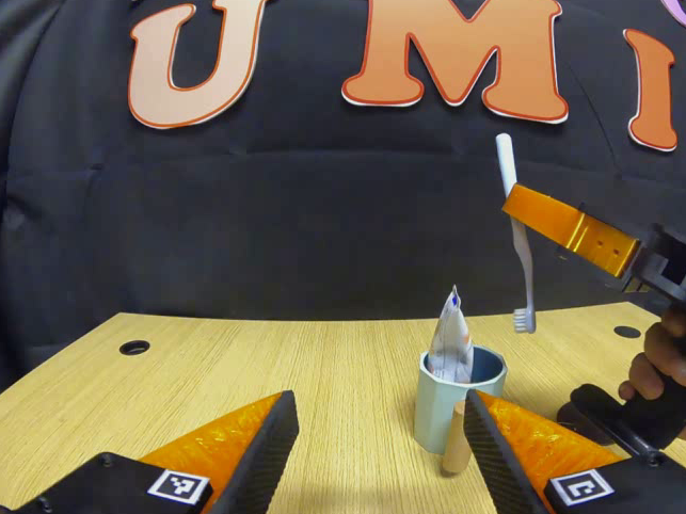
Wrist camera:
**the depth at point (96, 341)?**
48.0 centimeters

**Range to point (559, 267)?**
53.5 centimeters

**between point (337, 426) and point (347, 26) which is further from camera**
Point (347, 26)

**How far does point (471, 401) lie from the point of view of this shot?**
12.7 centimeters

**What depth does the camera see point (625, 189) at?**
46.4 centimeters

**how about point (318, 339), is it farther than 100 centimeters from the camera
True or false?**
False

